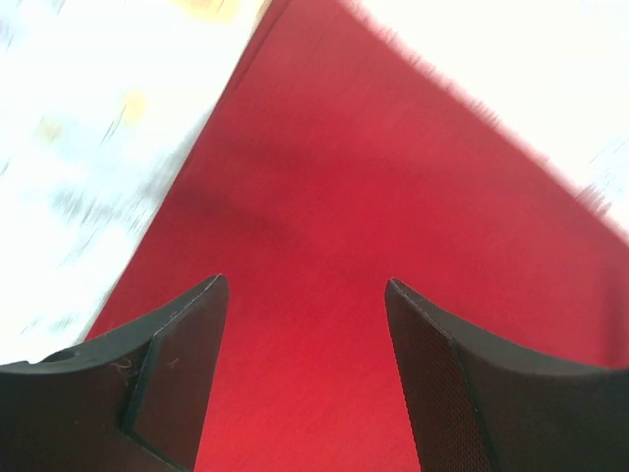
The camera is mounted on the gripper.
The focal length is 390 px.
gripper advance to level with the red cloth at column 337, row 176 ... 89 millimeters.
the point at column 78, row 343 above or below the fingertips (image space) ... Below.
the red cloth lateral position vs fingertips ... Right: 19 millimeters.
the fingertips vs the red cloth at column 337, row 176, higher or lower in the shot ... Lower.
